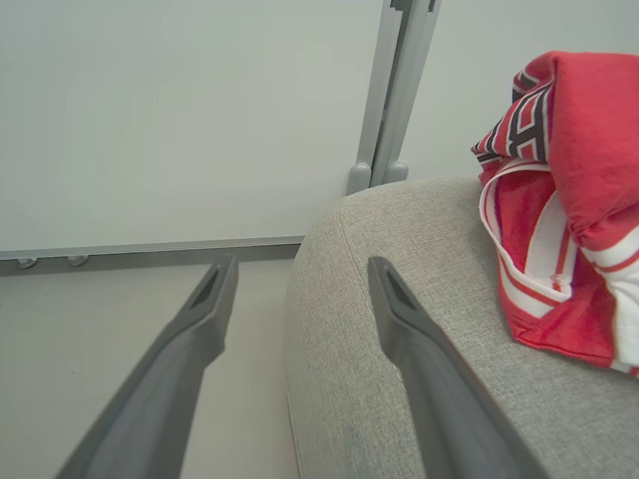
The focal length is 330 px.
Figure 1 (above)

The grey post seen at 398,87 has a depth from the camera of 52.7 centimetres.
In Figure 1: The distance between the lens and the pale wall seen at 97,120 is 44.9 centimetres.
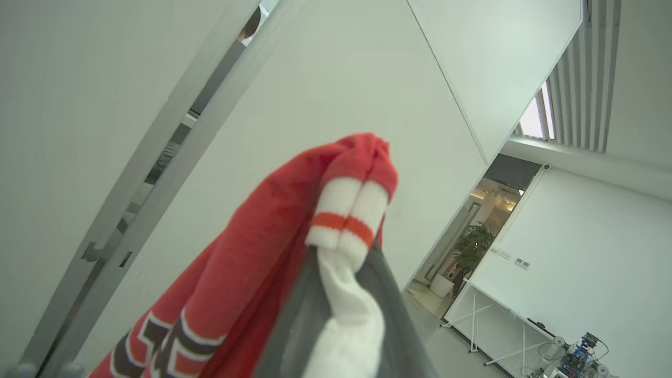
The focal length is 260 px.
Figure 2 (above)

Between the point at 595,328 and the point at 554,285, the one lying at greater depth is the point at 554,285.
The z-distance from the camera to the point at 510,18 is 84.6 centimetres.
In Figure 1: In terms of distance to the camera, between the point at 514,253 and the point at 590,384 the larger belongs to the point at 514,253.
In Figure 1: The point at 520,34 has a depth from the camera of 50.9 centimetres.
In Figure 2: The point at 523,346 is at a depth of 285.8 centimetres.
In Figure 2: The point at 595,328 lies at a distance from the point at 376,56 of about 353.0 centimetres.
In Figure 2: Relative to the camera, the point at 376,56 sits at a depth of 60.3 centimetres.
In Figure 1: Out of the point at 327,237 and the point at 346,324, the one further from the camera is the point at 327,237.
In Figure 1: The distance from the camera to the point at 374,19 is 45.8 centimetres.
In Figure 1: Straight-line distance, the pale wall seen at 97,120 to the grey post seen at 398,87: 46.6 centimetres.
